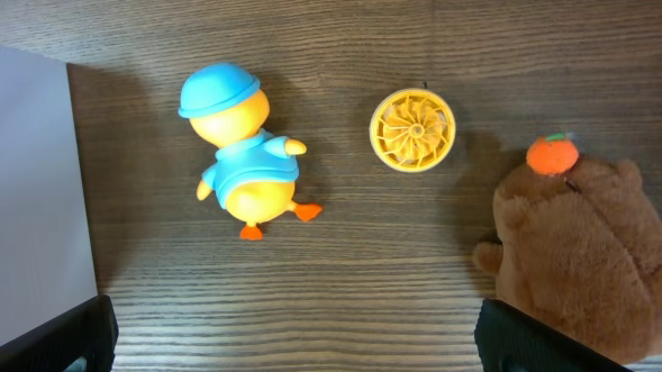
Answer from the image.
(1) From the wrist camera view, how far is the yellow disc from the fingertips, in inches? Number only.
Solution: 6.1
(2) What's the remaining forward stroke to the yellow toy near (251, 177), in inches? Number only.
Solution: 4.9
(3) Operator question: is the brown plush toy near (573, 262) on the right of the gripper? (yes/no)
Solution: Yes
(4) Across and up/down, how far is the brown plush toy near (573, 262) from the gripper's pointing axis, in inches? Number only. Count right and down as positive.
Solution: [5.3, 1.5]
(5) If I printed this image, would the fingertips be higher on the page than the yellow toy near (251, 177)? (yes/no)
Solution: No
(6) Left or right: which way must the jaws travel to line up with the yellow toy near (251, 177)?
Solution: left
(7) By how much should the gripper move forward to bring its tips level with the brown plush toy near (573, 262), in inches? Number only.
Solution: 2.9
